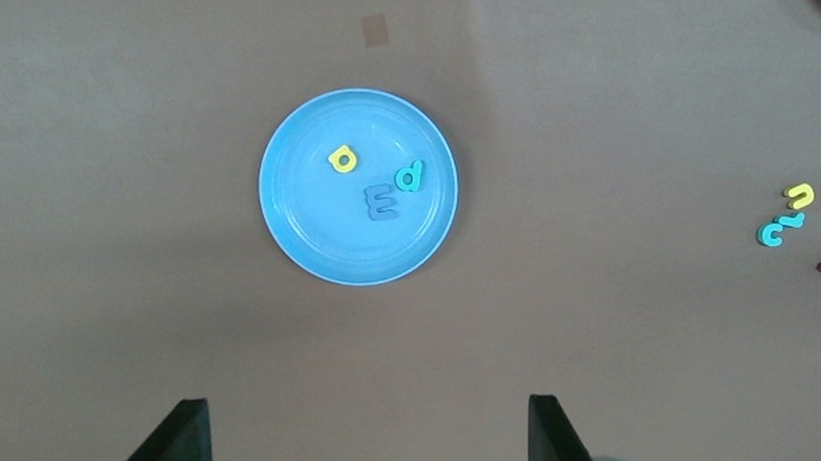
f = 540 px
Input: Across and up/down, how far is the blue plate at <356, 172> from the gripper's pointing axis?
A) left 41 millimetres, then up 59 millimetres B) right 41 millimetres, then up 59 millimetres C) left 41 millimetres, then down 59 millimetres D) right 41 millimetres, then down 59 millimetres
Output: A)
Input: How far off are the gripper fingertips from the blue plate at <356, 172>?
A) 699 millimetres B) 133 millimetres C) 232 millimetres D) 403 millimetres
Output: D)
